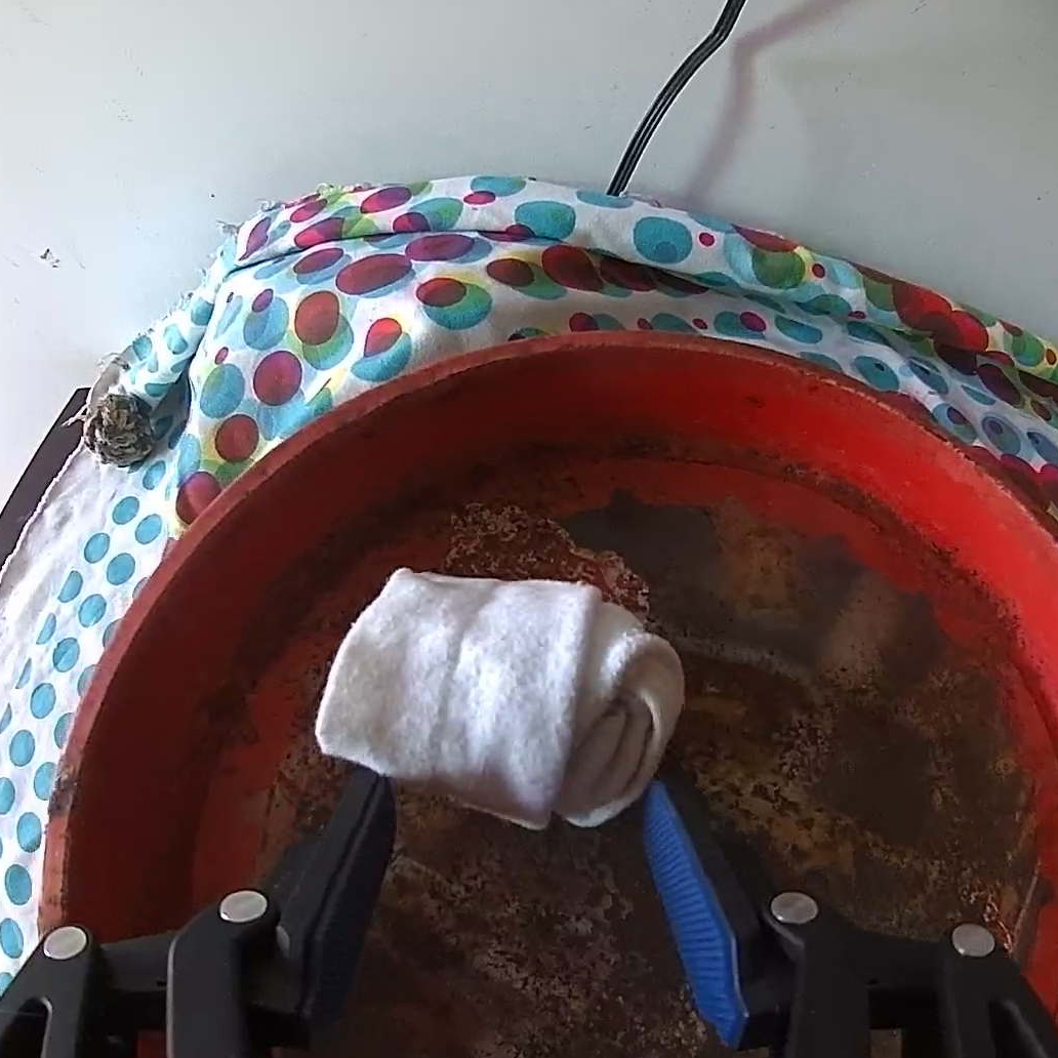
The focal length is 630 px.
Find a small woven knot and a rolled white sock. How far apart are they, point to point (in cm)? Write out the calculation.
Small woven knot: at (119, 428), depth ≈ 36.7 cm
Rolled white sock: at (498, 694), depth ≈ 11.7 cm
Gap across the image ≈ 31.6 cm
Depth gap = 36.7 - 11.7 = 25.0 cm
Distance = √(gap across the image² + depth gap²) = √(31.6² + 25.0²) = 40.3 cm
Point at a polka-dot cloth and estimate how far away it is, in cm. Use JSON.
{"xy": [426, 269], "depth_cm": 21.7}
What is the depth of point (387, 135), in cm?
25.9
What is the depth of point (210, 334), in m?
0.253
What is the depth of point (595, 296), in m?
0.225
